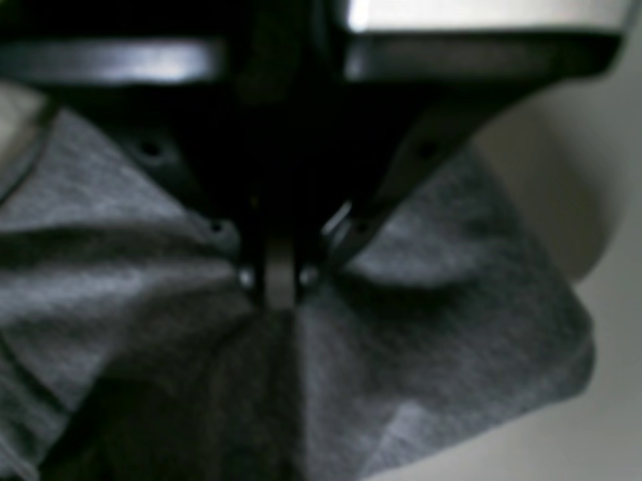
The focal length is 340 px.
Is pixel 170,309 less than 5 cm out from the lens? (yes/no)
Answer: No
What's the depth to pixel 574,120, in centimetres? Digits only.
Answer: 9.9
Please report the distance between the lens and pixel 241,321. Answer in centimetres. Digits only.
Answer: 10.7
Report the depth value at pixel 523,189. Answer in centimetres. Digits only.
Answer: 10.2
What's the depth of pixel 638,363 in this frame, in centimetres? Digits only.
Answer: 11.4
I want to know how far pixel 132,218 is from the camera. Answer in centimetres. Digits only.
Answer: 9.7
